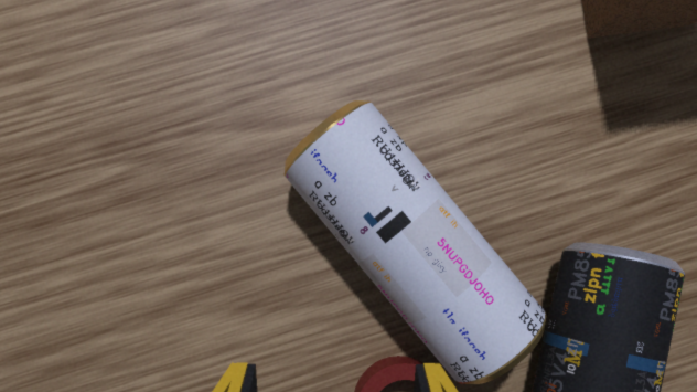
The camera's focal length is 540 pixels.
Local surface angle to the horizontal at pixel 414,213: 9 deg
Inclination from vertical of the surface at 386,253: 55 deg
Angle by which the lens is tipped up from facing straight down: 7 deg
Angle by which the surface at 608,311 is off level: 32 deg
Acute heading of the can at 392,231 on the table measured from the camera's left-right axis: 50 deg
